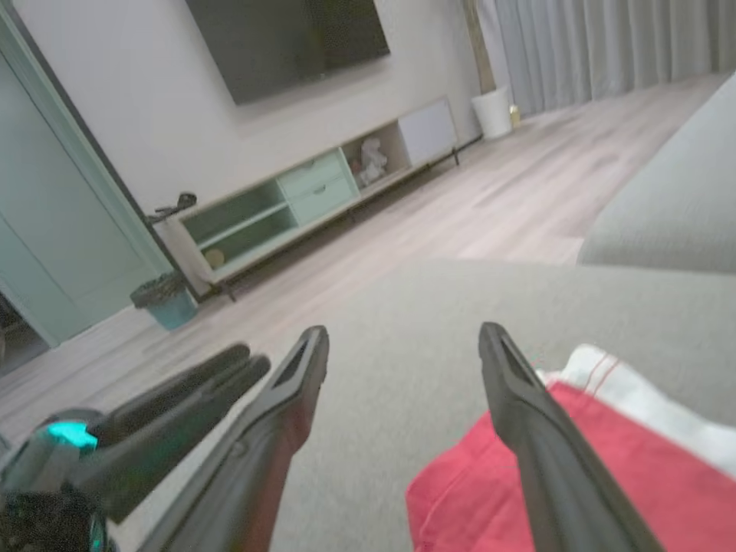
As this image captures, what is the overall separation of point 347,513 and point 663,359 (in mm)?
234

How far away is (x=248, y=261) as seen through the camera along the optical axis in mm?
2118

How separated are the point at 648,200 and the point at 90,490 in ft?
2.10

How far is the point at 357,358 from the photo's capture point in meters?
0.40

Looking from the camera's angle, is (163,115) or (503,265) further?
(163,115)

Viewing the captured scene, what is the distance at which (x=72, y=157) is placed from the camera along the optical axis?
2.38 meters

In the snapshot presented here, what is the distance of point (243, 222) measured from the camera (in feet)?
7.18

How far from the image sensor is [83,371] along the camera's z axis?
6.916 ft

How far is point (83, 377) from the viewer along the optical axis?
79.44 inches

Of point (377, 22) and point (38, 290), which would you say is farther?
point (377, 22)

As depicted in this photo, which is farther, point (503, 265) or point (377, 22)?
point (377, 22)

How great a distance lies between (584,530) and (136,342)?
2.53m

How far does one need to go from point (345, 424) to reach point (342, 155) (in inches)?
86.91

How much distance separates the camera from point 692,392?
200mm

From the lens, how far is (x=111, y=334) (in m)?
2.54

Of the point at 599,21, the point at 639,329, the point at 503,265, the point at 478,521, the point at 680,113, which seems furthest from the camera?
the point at 599,21

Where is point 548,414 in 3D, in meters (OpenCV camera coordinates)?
(0.037, 0.028, 0.073)

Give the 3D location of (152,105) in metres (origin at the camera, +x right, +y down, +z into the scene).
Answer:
(-1.112, -0.883, 2.096)

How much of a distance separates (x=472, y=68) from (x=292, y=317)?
2989 mm

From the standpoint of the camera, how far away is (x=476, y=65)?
335.3cm

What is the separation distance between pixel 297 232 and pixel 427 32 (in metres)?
2.10

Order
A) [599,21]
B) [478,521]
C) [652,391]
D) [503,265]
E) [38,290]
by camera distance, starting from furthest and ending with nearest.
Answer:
[599,21]
[38,290]
[503,265]
[652,391]
[478,521]

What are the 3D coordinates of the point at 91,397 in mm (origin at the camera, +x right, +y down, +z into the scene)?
(-1236, 545, 1720)
